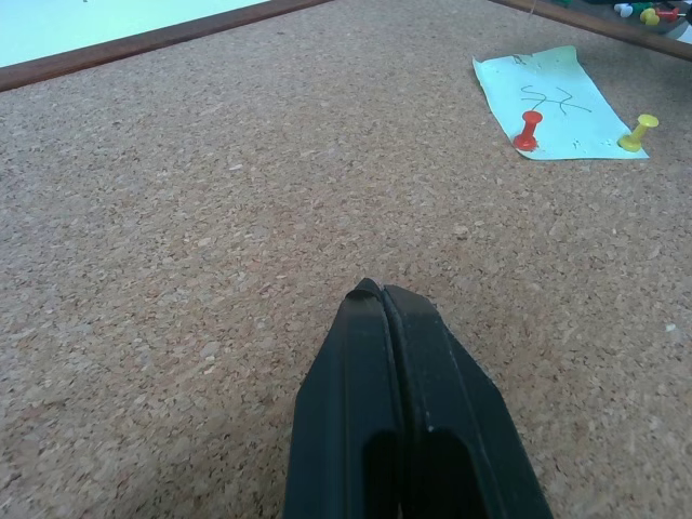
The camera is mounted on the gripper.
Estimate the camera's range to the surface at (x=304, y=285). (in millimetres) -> Approximately 113mm
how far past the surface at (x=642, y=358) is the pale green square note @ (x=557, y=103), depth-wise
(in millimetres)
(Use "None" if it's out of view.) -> Approximately 82mm
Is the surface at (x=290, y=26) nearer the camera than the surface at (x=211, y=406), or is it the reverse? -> The surface at (x=211, y=406)
